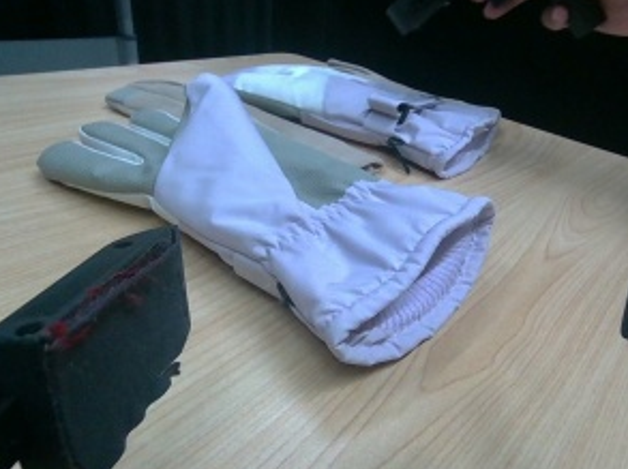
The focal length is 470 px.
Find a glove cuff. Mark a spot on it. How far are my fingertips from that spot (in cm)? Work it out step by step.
Where the fingertips would meet: pixel (404, 258), depth ≈ 11.2 cm
Glove cuff: pixel (376, 264), depth ≈ 17.7 cm
Forward = object depth - fingertip depth = 17.7 - 11.2 = 6.5 cm
Right of the fingertips ≈ -0.5 cm
Down from the fingertips ≈ 0.6 cm
Distance = √(forward² + right² + down²) = √(6.5² + (-0.5)² + 0.6²) = 6.5 cm
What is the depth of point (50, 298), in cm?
6.5
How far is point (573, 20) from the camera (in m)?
0.331
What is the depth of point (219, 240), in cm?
19.6
